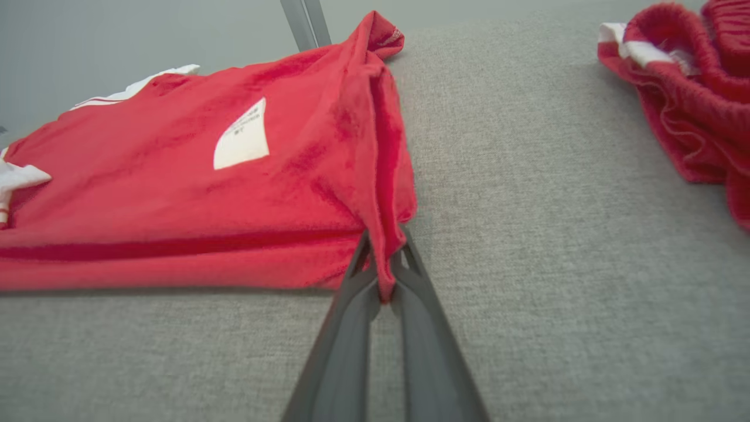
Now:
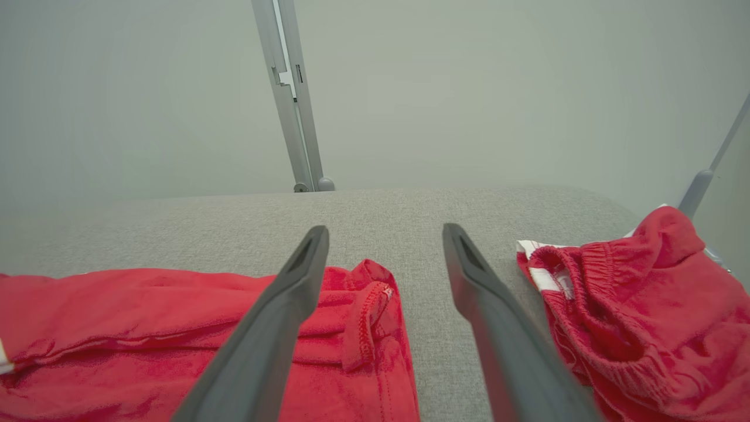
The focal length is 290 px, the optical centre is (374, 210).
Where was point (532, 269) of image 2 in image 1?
[629, 45]
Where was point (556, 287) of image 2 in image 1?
[669, 59]
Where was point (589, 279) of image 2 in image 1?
[725, 33]
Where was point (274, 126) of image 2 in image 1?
out of view
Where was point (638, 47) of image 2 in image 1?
out of view
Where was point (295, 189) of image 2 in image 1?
hidden
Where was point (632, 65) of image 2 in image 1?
out of view
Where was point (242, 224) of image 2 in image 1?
hidden
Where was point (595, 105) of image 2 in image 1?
out of view
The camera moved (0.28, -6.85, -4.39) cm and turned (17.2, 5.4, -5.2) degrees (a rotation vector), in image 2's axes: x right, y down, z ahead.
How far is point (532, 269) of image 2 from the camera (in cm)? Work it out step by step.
In image 1: (629, 45)
Lens distortion: too large to triangulate
Depth: about 20.8 cm
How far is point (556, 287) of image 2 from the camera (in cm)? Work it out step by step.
In image 1: (669, 59)
Lens distortion: too large to triangulate
Depth: about 19.5 cm
